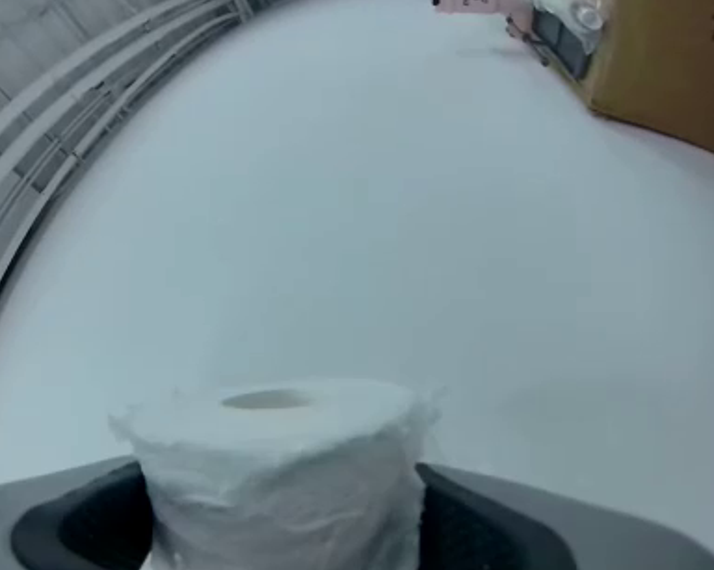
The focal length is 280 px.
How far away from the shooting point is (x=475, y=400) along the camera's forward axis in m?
0.27

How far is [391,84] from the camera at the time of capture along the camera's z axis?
0.63 metres

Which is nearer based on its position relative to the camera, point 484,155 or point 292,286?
point 292,286

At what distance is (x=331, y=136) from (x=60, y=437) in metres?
0.80

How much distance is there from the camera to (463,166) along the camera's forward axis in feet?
1.43

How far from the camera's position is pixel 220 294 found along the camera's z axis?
0.39m

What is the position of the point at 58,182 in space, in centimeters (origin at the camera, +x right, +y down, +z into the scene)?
(-144.8, -60.4, 90.7)

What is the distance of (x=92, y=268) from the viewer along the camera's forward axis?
1.722ft

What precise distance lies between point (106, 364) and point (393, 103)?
30.39 inches

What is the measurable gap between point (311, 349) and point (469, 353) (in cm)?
17.2

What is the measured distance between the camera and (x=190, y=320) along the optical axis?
1.218 ft

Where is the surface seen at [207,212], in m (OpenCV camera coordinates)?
(-0.289, -0.154, 0.506)

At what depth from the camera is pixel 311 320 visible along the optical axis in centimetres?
33.9

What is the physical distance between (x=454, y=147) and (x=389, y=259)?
25.0cm

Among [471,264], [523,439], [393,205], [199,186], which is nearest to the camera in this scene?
[523,439]

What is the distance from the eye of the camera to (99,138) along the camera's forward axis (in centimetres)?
116.4

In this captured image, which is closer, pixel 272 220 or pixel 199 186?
pixel 272 220
